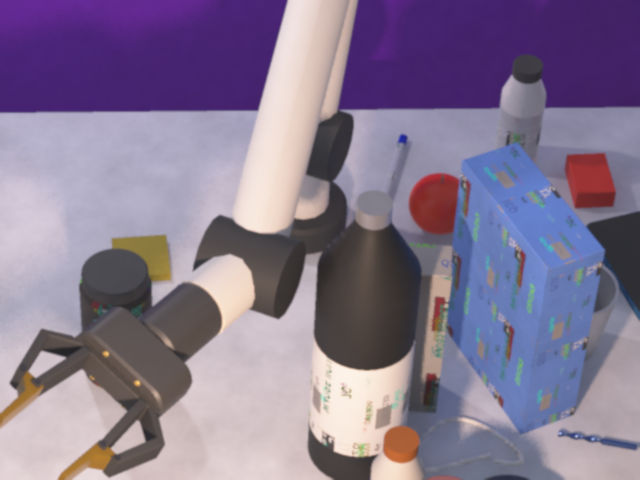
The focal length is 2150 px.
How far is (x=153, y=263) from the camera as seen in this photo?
2108mm

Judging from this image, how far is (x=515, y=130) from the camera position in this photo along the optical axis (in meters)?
2.191

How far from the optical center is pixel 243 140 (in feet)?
7.385

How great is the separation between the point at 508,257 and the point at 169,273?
37.5 cm

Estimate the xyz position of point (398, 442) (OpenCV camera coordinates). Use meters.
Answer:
(0.066, 0.169, 1.803)

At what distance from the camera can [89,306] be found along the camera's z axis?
192.6 cm

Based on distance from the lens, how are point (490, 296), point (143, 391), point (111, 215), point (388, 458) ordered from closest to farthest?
1. point (143, 391)
2. point (388, 458)
3. point (490, 296)
4. point (111, 215)

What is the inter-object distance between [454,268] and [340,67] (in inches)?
8.58

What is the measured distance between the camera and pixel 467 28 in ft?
8.011

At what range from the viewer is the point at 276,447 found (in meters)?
1.963

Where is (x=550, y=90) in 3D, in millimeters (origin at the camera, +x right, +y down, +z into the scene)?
(269, -175, 2516)

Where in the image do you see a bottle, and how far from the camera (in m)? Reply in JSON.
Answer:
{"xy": [362, 340], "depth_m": 1.800}

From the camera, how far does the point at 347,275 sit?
1769 mm

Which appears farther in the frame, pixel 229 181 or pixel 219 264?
pixel 229 181

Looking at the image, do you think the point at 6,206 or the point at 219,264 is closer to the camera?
the point at 219,264

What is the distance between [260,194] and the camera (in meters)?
1.813

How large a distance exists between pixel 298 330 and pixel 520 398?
9.29 inches

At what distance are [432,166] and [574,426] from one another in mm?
365
